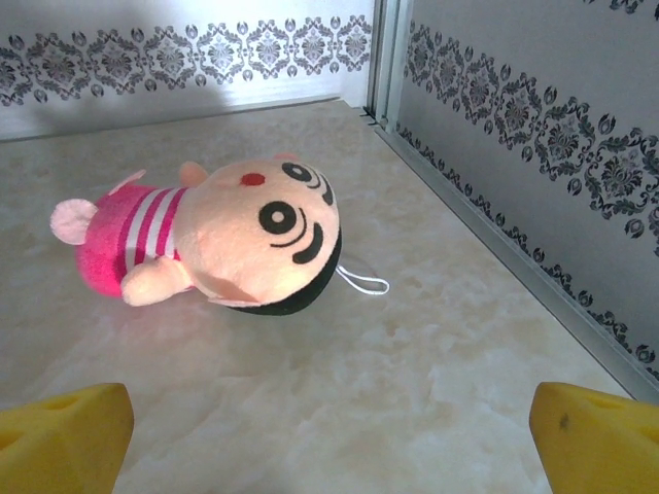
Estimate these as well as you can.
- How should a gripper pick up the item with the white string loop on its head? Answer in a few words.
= Grip gently around its body
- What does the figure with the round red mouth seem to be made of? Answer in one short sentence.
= It seems to be made of soft plush fabric.
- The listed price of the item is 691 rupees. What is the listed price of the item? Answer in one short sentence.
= The listed price is 691 rupees.
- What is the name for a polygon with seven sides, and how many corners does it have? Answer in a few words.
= A heptagon, with seven corners
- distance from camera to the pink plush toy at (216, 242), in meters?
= 0.230
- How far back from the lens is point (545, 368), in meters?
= 0.258
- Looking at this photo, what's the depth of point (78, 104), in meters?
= 0.477
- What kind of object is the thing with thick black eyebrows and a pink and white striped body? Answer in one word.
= Toy
